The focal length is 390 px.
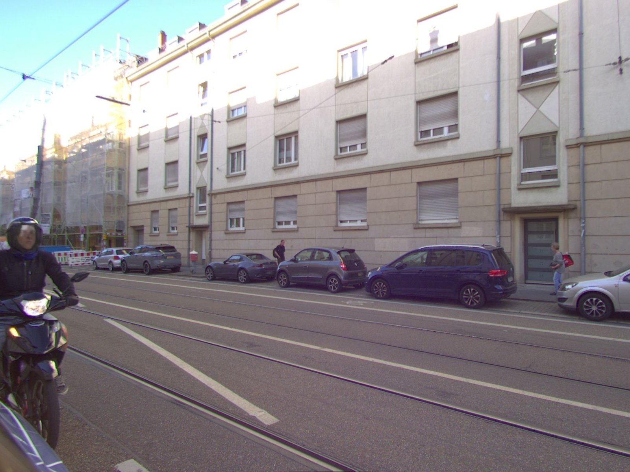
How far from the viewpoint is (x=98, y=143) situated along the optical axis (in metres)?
31.4

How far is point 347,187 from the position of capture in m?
17.7

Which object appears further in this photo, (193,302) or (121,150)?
(121,150)

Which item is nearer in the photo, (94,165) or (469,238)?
(469,238)

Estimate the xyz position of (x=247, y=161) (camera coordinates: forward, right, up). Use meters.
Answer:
(22.39, -3.76, 4.08)

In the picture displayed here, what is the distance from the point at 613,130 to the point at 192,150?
2267 cm

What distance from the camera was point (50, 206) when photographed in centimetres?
3816

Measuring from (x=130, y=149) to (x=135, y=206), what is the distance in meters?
4.68

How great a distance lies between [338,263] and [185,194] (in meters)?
16.6

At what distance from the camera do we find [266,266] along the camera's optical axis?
54.6ft

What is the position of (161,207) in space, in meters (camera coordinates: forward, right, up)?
(28.56, -10.90, 2.00)

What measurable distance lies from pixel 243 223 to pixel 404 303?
45.1ft

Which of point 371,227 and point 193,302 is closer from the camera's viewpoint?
point 193,302

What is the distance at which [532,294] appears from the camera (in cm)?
1164

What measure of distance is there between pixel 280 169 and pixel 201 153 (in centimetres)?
794

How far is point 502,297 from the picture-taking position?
381 inches

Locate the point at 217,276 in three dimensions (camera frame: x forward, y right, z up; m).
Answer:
(17.70, -4.30, -1.76)

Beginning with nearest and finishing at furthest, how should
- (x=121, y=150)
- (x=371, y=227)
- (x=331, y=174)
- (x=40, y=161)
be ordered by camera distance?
(x=371, y=227)
(x=331, y=174)
(x=121, y=150)
(x=40, y=161)

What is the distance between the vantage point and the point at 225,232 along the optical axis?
2359cm

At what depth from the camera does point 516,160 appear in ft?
43.0

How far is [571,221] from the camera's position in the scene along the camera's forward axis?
11957mm

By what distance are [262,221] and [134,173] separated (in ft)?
51.0

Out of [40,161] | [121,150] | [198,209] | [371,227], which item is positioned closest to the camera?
[371,227]
